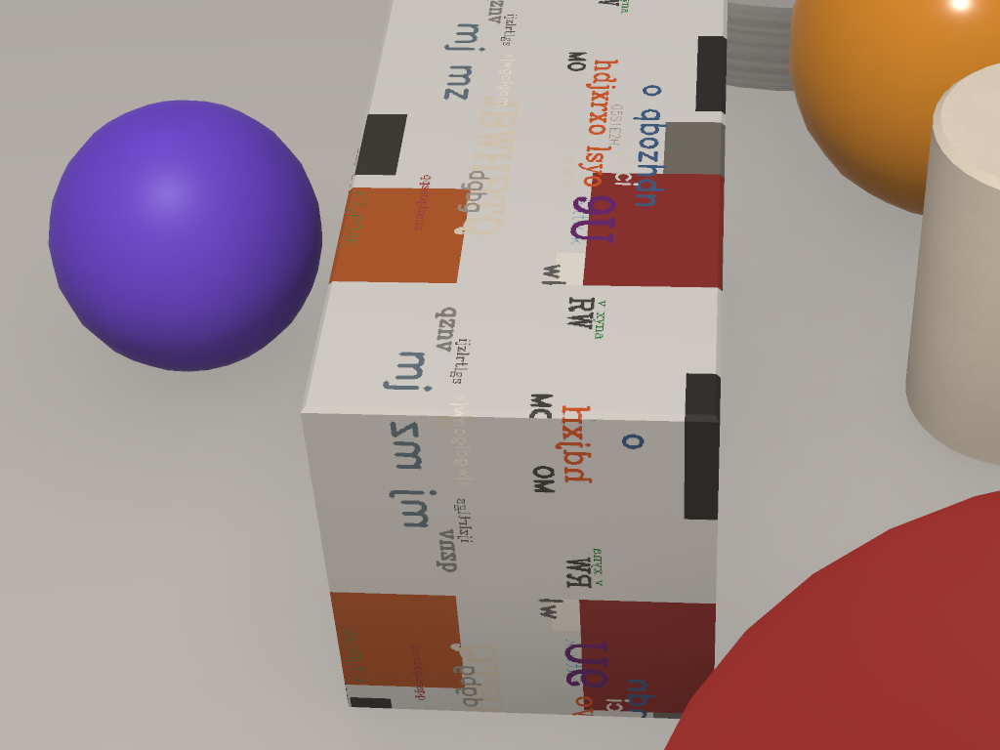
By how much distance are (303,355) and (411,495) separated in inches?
4.63

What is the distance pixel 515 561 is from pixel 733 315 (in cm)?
12.3

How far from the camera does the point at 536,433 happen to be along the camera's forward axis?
13.46 inches

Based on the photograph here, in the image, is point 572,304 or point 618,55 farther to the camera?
point 618,55

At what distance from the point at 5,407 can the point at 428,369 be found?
0.478 ft

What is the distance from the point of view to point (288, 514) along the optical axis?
1.418 feet

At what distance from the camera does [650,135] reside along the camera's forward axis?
390 mm

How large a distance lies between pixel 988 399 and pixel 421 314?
12.5 cm

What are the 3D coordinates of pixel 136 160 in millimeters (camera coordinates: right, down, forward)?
(-72, -43, 429)

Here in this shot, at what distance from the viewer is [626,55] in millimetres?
408

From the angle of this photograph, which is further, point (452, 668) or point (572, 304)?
point (452, 668)

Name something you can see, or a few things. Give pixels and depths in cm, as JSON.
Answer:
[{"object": "ball", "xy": [185, 235], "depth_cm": 42.5}]

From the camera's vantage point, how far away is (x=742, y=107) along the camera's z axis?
20.56 inches

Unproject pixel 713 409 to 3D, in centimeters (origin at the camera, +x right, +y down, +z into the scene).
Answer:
(3.3, 0.5, 33.8)

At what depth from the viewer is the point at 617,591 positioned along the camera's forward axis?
366 mm

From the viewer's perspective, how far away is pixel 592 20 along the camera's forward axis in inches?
16.42

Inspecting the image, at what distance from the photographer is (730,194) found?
1.635ft

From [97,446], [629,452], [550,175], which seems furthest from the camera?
[97,446]
